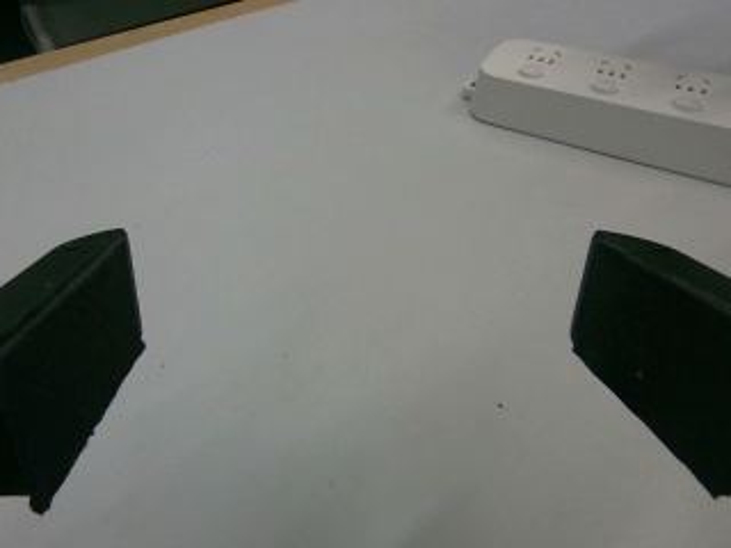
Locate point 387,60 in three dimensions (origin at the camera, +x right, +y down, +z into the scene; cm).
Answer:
(1.7, -17.6, 41.1)

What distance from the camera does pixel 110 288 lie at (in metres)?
0.08

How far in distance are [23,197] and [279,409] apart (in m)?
0.21

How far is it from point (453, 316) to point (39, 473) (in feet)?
0.57

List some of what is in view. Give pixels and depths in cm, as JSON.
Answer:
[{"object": "strip", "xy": [647, 103], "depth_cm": 29.2}]

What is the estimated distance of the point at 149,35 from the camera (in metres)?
0.45

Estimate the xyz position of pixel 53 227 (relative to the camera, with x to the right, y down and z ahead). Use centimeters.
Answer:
(-16.9, -2.5, 25.3)

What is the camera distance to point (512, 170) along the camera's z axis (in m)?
0.30

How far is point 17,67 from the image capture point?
1.302 feet

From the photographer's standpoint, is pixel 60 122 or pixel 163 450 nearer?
pixel 163 450

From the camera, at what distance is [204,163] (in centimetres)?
30.0

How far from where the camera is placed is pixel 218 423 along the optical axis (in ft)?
0.58

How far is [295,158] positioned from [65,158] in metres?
0.15

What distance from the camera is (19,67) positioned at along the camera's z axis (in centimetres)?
39.7

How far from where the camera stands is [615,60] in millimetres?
331

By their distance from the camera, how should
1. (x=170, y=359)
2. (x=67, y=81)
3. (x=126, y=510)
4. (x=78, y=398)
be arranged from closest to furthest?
(x=78, y=398), (x=126, y=510), (x=170, y=359), (x=67, y=81)

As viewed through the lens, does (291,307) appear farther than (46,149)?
No

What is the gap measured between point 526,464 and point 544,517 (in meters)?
0.02
